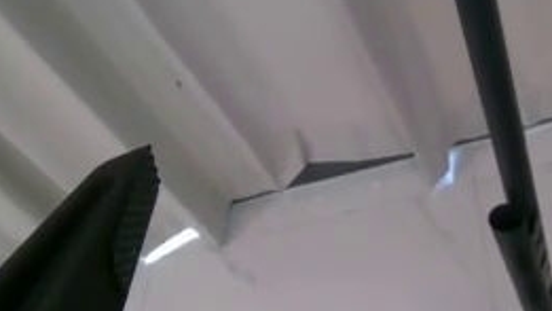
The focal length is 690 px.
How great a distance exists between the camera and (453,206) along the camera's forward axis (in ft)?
4.516

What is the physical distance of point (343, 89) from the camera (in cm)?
140.4

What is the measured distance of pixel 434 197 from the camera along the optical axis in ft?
4.627

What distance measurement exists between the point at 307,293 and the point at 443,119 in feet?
1.495

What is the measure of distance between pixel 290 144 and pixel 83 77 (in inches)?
17.93

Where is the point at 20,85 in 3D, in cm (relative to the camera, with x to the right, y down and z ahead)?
(-46.3, -12.6, 133.4)

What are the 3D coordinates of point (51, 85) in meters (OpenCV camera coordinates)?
(-0.403, -0.125, 1.324)

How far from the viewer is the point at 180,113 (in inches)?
57.43

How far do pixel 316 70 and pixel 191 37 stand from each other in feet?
0.810

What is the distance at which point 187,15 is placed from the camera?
1.302 metres

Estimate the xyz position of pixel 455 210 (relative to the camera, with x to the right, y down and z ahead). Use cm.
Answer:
(36.9, 11.3, 137.0)

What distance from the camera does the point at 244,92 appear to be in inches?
56.28

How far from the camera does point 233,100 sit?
1.441m

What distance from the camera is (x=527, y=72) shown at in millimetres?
1331

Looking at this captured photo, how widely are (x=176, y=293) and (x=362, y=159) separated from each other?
1.659 ft

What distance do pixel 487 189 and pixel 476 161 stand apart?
0.082 metres

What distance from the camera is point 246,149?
151.8 cm

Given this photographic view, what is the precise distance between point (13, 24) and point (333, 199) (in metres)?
0.711
